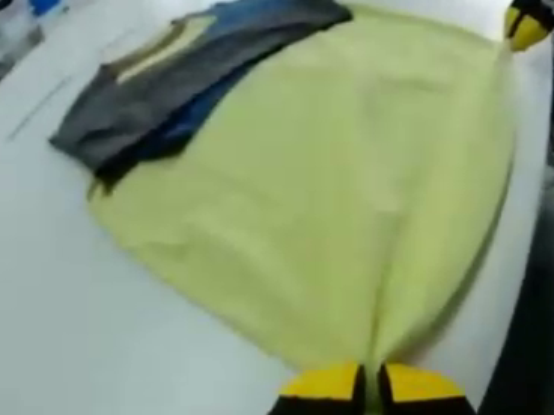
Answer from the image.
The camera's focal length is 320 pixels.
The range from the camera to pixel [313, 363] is 0.121 m.
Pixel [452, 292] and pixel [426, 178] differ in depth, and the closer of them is pixel [452, 292].
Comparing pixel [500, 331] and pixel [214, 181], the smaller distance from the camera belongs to pixel [500, 331].
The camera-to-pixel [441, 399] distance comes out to 0.073 m.
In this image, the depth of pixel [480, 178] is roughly 0.153 m.
